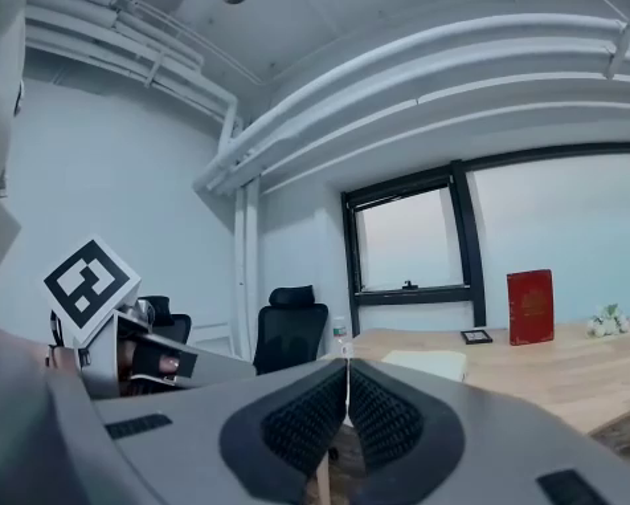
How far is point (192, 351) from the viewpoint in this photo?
0.455ft

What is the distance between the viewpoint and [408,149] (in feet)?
3.617

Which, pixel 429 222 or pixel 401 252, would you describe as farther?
pixel 401 252

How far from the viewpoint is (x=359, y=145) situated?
1318mm

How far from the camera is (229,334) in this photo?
5.877ft

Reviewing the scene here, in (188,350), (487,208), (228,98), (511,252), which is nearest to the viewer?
(188,350)

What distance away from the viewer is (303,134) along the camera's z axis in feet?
3.949

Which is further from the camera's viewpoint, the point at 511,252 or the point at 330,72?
the point at 511,252

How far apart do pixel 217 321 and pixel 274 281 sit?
68.4 cm

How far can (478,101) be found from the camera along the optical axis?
78.6 centimetres

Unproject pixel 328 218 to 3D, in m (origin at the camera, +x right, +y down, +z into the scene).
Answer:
(0.099, -0.255, 1.465)

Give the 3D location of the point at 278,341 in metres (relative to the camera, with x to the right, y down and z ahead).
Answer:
(-0.251, 0.581, 1.263)

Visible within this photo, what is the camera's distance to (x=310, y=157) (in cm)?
151.6

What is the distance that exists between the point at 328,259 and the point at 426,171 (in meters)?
0.955

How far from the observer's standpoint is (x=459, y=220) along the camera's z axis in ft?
3.610

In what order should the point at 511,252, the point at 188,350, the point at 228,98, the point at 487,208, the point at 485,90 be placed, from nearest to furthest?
the point at 188,350, the point at 485,90, the point at 511,252, the point at 487,208, the point at 228,98

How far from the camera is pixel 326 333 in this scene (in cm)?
133.6

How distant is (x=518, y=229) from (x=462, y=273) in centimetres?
47.1

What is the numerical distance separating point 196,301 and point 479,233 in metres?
2.290

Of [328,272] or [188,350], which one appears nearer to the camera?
[188,350]

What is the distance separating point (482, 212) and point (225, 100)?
2318 millimetres

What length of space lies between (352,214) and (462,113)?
1078mm

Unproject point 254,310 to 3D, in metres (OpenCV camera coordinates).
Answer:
(-0.495, 0.467, 1.585)
